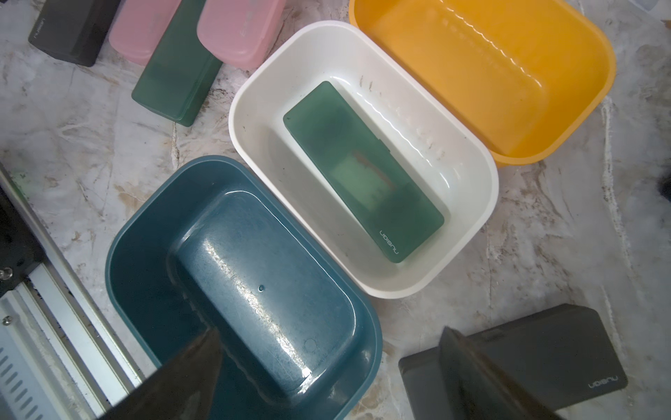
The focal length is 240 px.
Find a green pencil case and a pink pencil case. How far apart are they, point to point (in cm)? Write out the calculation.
Green pencil case: pixel (362, 170), depth ≈ 25.6 cm
Pink pencil case: pixel (240, 32), depth ≈ 26.1 cm
Difference in the image plane ≈ 19.8 cm
Depth difference = 26.1 − 25.6 = 0.5 cm
Distance = √(difference in the image plane² + depth difference²) = √(19.8² + 0.5²) = 19.8 cm
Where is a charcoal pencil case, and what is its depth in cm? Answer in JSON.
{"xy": [544, 345], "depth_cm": 22.2}
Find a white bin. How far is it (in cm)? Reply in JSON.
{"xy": [469, 189], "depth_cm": 22.9}
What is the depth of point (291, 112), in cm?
26.3
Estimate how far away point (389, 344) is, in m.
0.253
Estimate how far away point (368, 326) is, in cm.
20.9
